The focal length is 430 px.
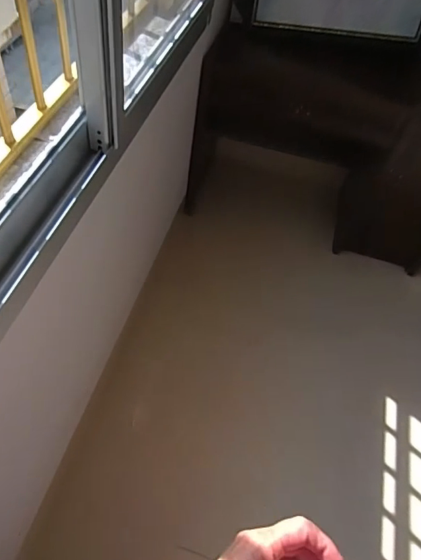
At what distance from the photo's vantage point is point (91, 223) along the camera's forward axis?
4.109 ft

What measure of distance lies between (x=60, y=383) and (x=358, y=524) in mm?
899

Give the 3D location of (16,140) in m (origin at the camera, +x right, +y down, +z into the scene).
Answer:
(-0.368, -0.263, 0.778)

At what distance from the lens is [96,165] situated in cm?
74.1

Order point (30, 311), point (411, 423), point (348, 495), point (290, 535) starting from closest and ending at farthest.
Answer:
1. point (290, 535)
2. point (30, 311)
3. point (348, 495)
4. point (411, 423)

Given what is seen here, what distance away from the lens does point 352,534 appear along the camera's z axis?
117.1 cm

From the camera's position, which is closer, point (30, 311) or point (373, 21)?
point (30, 311)

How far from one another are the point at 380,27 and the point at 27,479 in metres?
1.569

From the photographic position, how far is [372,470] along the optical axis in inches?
50.24

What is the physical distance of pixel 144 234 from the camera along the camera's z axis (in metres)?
1.411

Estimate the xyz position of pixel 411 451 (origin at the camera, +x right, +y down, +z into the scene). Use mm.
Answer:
(590, 512, 1324)

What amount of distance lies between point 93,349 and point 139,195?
0.509 meters

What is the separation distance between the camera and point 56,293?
1170 mm

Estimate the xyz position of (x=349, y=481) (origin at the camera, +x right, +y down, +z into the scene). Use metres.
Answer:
(0.387, 0.574, 1.247)

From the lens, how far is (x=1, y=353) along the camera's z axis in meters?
1.014

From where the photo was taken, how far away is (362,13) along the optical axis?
129.1 cm

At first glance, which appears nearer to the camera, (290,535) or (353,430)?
(290,535)

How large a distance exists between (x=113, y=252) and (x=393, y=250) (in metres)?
1.053

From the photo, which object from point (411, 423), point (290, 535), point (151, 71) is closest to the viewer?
point (290, 535)

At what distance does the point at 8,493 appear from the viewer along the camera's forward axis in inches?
38.22

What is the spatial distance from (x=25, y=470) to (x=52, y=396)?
190 millimetres

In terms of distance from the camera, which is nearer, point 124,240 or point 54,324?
point 54,324

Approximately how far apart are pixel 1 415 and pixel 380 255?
1.436 meters
